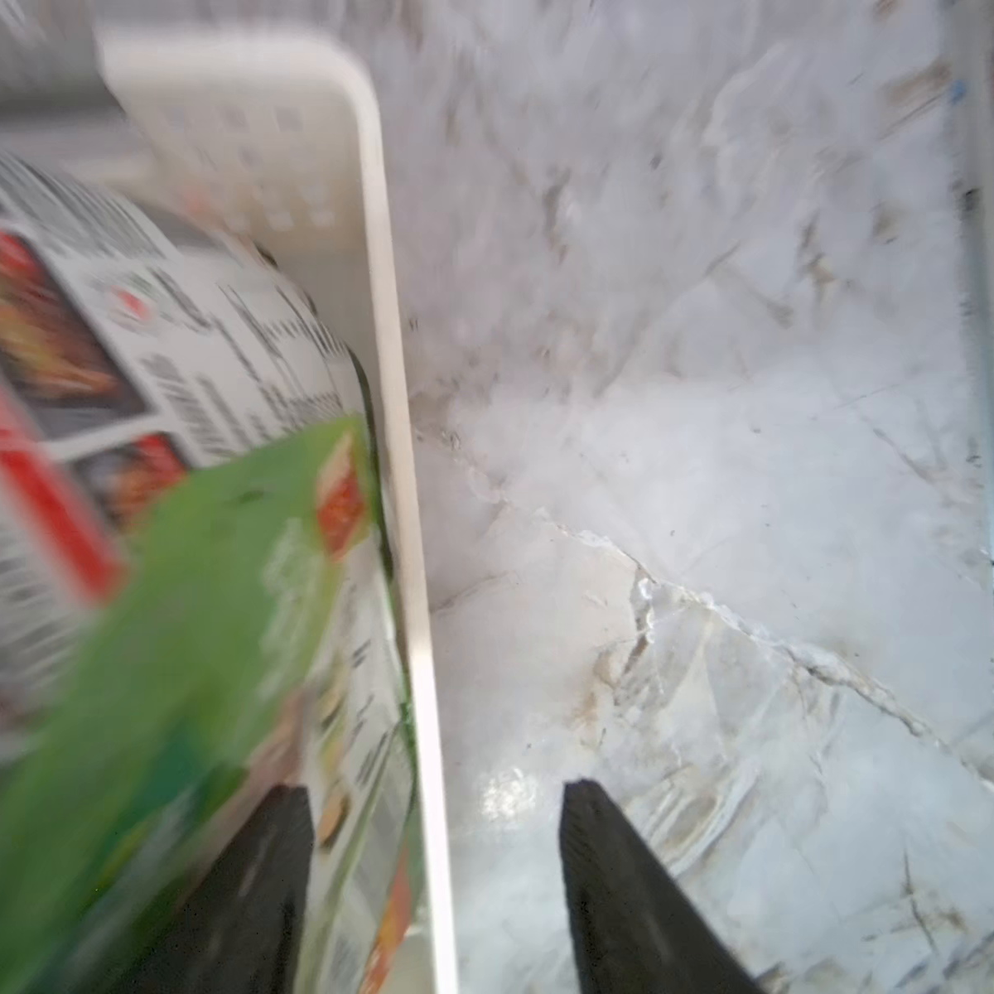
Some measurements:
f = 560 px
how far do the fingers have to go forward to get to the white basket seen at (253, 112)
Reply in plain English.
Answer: Along the gripper's pointing direction, the white basket seen at (253, 112) lies ahead of the fingertips by 4.2 inches.
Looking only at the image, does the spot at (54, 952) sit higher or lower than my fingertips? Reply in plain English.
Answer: The spot at (54, 952) is lower in the image.
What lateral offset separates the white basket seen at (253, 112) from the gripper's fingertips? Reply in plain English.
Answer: For the fingers to line up with the white basket seen at (253, 112), the hand should shift 1.9 inches left.
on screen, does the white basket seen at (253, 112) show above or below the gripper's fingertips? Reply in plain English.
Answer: The white basket seen at (253, 112) appears above the gripper's fingertips in the image.
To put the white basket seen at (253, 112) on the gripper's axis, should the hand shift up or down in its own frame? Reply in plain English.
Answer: In the tool frame, the vertical direction toward the white basket seen at (253, 112) is up.
